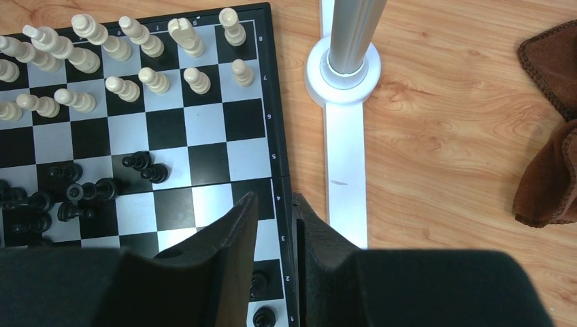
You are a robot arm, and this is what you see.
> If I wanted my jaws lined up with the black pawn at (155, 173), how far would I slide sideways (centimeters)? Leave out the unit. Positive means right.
-9.2
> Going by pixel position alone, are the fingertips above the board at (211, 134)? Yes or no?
No
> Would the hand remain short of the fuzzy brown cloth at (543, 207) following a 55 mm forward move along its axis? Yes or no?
No
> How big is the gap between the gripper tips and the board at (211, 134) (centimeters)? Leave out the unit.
10.9
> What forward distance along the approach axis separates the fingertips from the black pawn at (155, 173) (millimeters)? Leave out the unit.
54
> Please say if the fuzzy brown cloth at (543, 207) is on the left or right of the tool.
right
